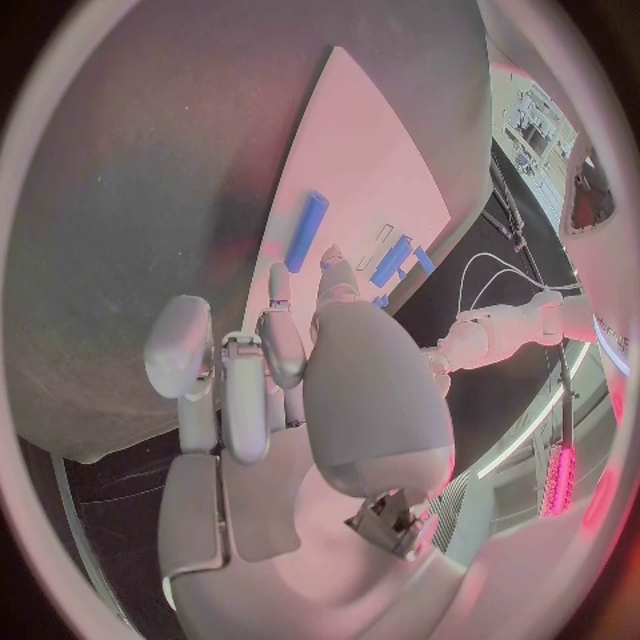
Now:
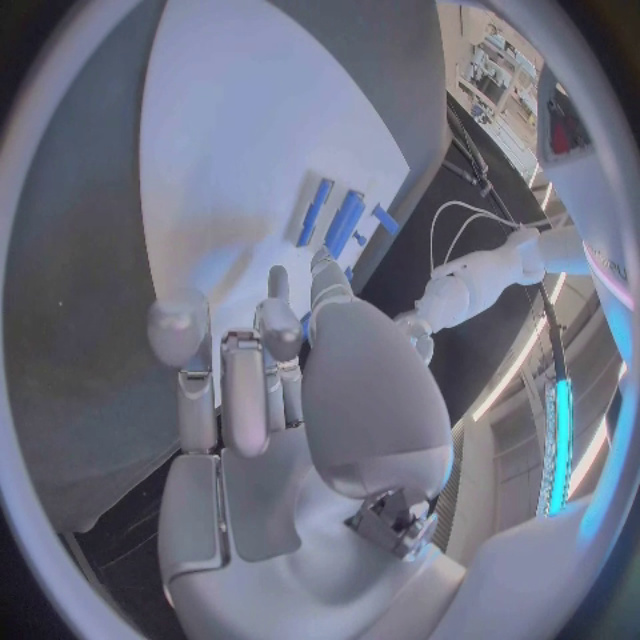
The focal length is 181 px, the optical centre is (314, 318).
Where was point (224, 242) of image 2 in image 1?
[312, 253]
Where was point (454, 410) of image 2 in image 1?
[461, 453]
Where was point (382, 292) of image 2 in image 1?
[410, 325]
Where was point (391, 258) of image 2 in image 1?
[422, 294]
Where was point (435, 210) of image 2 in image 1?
[469, 257]
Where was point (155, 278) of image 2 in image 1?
[260, 264]
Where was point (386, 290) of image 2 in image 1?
[413, 324]
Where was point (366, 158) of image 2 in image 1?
[417, 209]
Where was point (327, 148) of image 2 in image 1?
[392, 201]
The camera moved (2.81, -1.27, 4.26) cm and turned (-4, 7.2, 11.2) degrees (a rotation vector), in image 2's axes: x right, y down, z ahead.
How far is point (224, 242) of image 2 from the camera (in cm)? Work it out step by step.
Same point in image 1: (312, 253)
Lens distortion: too large to triangulate
Estimated depth ≈ 10.6 cm
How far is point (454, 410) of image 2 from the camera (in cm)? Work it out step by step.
Same point in image 1: (461, 453)
Lens distortion: too large to triangulate
Estimated depth ≈ 91.1 cm
